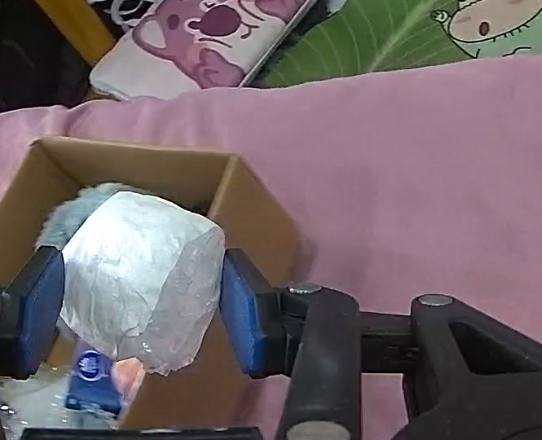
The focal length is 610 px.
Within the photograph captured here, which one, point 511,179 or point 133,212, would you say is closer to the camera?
point 133,212

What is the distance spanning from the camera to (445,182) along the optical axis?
0.341m

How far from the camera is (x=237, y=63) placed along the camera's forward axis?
973mm

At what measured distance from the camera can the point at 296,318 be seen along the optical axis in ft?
0.337

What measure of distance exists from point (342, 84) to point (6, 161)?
28.2 centimetres

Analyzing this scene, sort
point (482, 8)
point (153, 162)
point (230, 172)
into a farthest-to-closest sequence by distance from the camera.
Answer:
point (482, 8)
point (153, 162)
point (230, 172)

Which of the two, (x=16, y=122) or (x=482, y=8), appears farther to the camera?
(x=482, y=8)

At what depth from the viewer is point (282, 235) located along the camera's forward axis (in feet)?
1.037

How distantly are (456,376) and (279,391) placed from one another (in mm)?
253

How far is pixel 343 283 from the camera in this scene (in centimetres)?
33.8

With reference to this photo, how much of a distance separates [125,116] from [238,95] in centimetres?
9.3

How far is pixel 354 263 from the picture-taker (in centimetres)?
34.1

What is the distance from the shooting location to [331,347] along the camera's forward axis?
85 mm

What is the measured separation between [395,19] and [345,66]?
13.3 cm

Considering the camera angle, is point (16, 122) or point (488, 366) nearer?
point (488, 366)

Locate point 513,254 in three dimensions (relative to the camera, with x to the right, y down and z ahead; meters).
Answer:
(0.130, 0.022, 0.306)

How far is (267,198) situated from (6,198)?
156 mm

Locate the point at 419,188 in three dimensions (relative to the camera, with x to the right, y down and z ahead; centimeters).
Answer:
(8.6, -1.6, 34.6)

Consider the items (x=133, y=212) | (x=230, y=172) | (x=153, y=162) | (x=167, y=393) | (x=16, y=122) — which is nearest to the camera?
(x=133, y=212)

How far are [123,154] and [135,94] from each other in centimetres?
70.3

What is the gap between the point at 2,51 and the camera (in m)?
1.138

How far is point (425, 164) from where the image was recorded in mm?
352

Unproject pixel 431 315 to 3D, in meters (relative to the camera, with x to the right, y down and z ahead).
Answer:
(0.026, 0.016, 0.094)
